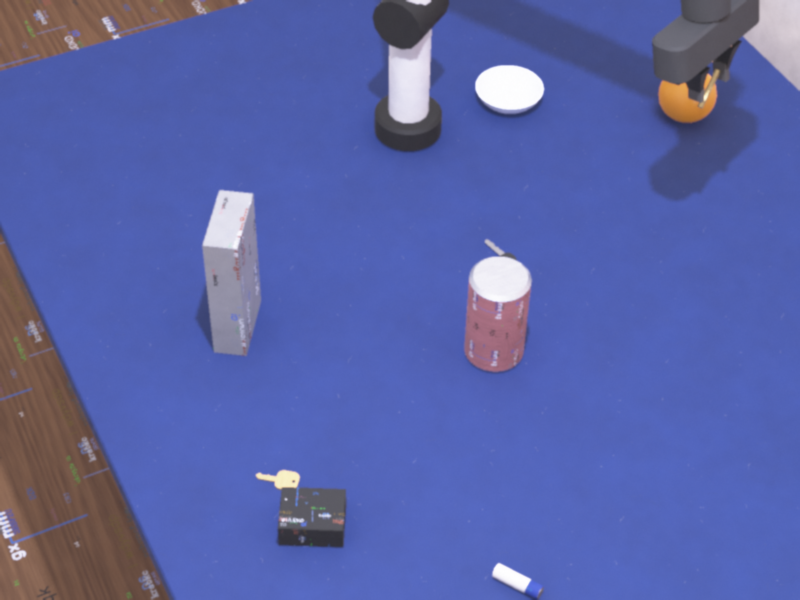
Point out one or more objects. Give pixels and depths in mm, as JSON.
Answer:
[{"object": "bowl", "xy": [509, 89], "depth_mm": 2043}, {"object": "box", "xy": [232, 272], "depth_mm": 1629}]

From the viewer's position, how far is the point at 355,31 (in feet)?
6.983

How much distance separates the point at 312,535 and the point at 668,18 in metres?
0.993

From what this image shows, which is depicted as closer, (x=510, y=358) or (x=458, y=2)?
(x=510, y=358)

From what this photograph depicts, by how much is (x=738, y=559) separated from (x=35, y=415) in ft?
4.430

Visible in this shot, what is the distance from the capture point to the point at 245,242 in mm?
1644

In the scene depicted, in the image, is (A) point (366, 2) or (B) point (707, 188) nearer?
(B) point (707, 188)

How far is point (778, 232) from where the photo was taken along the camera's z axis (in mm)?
1874

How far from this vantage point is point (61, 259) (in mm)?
1824

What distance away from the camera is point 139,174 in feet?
6.317

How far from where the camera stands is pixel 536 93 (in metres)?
2.021

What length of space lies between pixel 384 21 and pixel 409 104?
129 millimetres

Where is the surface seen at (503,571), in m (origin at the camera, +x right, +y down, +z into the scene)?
(0.102, 0.266, 1.524)

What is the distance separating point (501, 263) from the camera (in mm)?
1660

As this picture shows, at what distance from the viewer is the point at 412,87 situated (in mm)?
1904

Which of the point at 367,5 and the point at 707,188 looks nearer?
the point at 707,188

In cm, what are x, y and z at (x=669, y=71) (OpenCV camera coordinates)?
(28.0, -23.8, 161.6)

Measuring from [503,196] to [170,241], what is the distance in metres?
0.409
